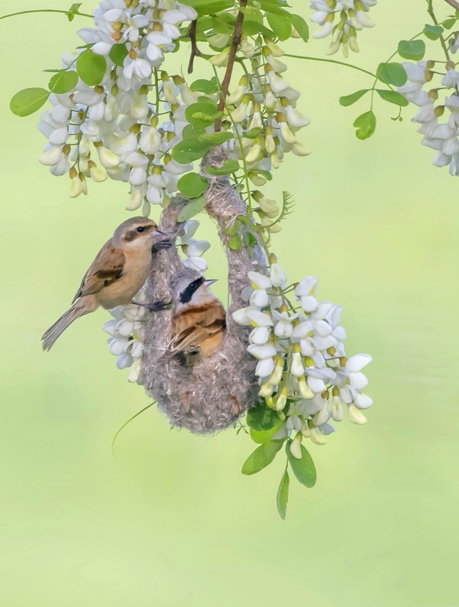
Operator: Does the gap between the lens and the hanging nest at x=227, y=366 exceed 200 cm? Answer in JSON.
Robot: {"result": false}
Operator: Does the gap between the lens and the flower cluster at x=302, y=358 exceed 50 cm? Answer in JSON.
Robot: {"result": true}
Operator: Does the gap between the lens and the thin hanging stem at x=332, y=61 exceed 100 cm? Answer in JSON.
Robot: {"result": false}
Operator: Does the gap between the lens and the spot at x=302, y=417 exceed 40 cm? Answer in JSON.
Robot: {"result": true}
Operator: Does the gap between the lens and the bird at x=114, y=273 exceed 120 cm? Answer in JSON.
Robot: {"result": false}
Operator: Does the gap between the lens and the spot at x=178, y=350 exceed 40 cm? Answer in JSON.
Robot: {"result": true}
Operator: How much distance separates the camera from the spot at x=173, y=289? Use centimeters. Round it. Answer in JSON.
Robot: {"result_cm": 74}
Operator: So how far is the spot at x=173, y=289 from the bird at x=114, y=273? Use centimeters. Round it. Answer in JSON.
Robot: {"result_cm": 4}
